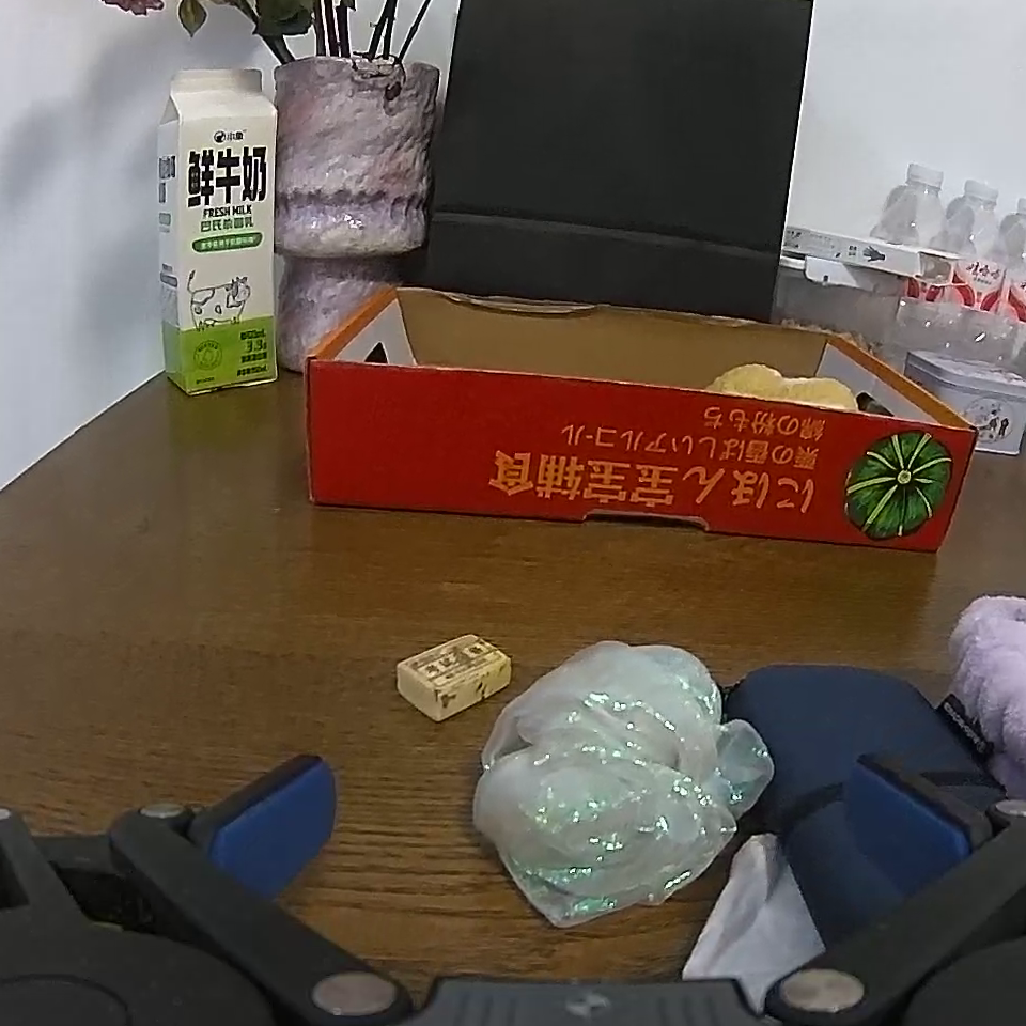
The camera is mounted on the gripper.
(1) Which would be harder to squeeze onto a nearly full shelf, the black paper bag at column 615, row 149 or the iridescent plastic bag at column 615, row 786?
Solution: The black paper bag
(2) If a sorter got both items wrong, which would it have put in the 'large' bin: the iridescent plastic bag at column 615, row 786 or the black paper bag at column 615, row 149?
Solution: The iridescent plastic bag
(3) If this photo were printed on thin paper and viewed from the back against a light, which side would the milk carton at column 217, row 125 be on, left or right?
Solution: Right
